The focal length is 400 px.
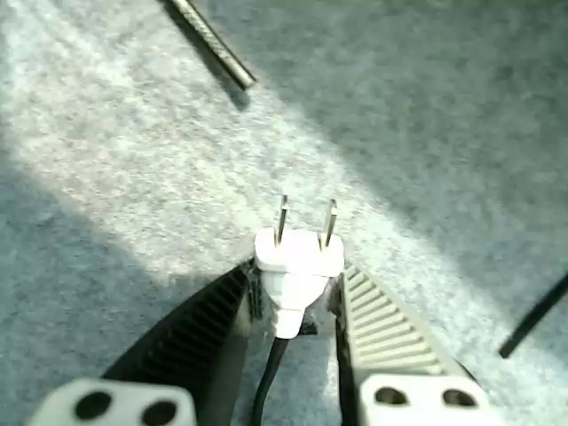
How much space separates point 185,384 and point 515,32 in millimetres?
145

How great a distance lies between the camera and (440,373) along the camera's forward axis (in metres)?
0.080

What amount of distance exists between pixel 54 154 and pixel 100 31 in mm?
43

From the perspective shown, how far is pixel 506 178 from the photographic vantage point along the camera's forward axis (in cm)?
15.2

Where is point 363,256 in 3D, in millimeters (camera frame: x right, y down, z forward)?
(31, 17, 158)

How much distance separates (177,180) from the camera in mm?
142

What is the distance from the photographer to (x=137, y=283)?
154 mm

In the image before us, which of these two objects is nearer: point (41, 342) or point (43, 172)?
point (43, 172)

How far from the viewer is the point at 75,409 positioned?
6.8cm

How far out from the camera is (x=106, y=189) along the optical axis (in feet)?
0.462

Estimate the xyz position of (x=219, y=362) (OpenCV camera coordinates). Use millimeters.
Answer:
(-14, 33, 88)

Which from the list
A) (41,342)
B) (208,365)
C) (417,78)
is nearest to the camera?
(208,365)

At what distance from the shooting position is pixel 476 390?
7.4 cm

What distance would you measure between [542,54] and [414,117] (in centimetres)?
4.7

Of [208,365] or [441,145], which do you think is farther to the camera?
[441,145]

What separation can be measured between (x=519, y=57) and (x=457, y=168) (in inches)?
1.64

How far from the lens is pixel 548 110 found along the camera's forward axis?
5.68 inches

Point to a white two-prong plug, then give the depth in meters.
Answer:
(297, 262), 0.115 meters
